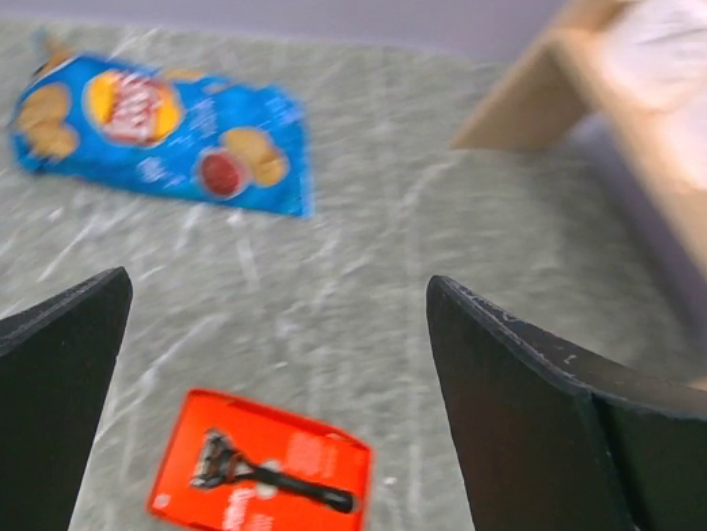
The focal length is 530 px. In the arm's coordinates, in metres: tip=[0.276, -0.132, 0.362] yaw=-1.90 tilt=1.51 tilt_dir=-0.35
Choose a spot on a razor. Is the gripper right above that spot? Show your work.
Razor: at (221, 466)
Spot straight below the gripper: (140, 487)
Error right in the picture ≈ 0.060 m
Error up in the picture ≈ 0.017 m
Picture right, in the arm's axes = (cos(yaw), sin(yaw)) = (cos(-1.90), sin(-1.90)) = (-0.323, -0.946)
Picture up, in the arm's axes = (-sin(yaw), cos(yaw)) = (0.946, -0.323)
Move = error right × picture right + error up × picture up = 0.060 × (-0.323, -0.946) + 0.017 × (0.946, -0.323) = (-0.003, -0.062) m
Target = tip + move = (0.276, -0.132) + (-0.003, -0.062) = (0.273, -0.194) m
Distance to move = √((-0.003)² + (-0.062)²) = 0.062 m
Lined up (within 0.02 m)? 0.062 ≥ 0.02, so no
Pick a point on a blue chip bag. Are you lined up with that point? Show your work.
Blue chip bag: at (179, 133)
Spot straight below the gripper: (140, 487)
Error right in the picture ≈ -0.026 m (measured in the arm's xy plane; from this camera angle, the point appears right of the landing spot)
Error up in the picture ≈ 0.328 m
Picture right, in the arm's axes = (cos(yaw), sin(yaw)) = (cos(-1.90), sin(-1.90)) = (-0.323, -0.946)
Picture up, in the arm's axes = (-sin(yaw), cos(yaw)) = (0.946, -0.323)
Move = error right × picture right + error up × picture up = -0.026 × (-0.323, -0.946) + 0.328 × (0.946, -0.323) = (0.319, -0.081) m
Target = tip + move = (0.276, -0.132) + (0.319, -0.081) = (0.595, -0.213) m
Distance to move = √(0.319² + (-0.081)²) = 0.329 m
Lined up (within 0.02 m)? 0.329 ≥ 0.02, so no
